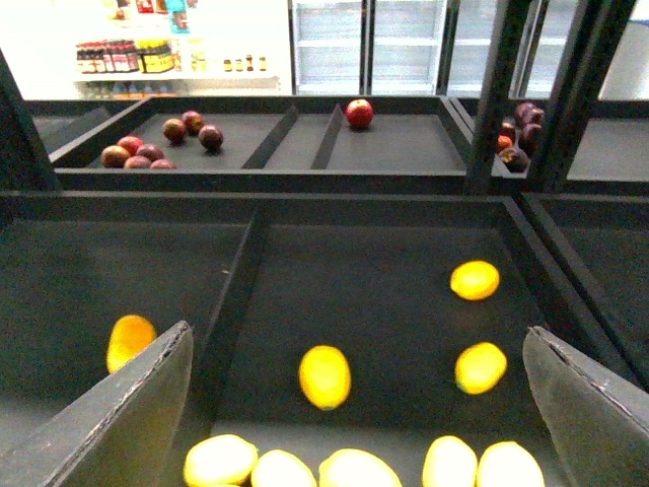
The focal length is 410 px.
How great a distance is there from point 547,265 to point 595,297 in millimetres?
104

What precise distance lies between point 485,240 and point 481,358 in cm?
39.0

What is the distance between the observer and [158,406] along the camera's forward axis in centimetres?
8.2

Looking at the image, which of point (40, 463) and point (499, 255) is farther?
point (499, 255)

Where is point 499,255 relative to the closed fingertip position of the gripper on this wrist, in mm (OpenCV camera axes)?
(351, -9, 727)

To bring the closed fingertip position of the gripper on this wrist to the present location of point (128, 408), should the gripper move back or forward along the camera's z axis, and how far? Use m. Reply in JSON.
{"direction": "back", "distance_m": 0.029}

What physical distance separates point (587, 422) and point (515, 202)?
0.96 meters

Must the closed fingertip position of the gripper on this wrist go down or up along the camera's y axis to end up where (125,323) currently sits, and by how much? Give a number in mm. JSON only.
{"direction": "down", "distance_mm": 94}

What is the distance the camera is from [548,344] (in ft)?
0.30

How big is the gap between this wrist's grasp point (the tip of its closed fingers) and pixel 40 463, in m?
0.07

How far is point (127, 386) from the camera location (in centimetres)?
7.5

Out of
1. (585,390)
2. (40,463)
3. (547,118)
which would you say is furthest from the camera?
(547,118)

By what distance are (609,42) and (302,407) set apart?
810 millimetres

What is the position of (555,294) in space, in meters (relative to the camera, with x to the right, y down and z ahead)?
(0.377, 0.076, 0.658)

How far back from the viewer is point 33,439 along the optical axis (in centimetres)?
6.3

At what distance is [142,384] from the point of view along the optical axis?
76 mm

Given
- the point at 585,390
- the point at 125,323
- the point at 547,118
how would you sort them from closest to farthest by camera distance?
1. the point at 585,390
2. the point at 125,323
3. the point at 547,118

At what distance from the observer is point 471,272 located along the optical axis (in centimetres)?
70.6

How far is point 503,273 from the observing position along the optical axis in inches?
30.54

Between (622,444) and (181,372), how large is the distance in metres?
0.09

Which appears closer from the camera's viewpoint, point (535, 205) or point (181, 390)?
point (181, 390)

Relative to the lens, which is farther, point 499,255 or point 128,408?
point 499,255

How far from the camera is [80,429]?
65 millimetres

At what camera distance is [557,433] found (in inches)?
3.57

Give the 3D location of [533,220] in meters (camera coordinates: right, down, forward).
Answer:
(0.432, -0.058, 0.830)

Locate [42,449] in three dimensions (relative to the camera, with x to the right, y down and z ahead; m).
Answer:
(-0.043, 0.031, 0.061)

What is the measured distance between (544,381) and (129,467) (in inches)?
3.48
